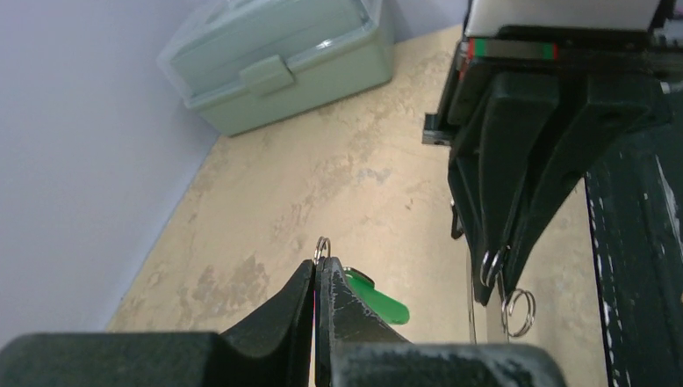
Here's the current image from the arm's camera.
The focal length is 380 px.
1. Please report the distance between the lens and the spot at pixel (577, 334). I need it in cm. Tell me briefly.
32 centimeters, roughly.
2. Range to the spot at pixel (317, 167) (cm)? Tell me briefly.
Depth: 63 centimeters.
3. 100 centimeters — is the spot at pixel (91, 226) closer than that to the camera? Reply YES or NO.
YES
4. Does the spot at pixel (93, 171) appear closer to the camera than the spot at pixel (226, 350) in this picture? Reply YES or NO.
NO
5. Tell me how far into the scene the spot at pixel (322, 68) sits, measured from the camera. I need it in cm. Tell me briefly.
About 66 centimeters.
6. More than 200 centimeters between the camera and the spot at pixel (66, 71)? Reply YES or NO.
NO
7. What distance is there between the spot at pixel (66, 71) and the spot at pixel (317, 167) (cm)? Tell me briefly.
I'd say 47 centimeters.
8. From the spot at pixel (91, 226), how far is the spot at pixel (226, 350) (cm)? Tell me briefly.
Around 75 centimeters.
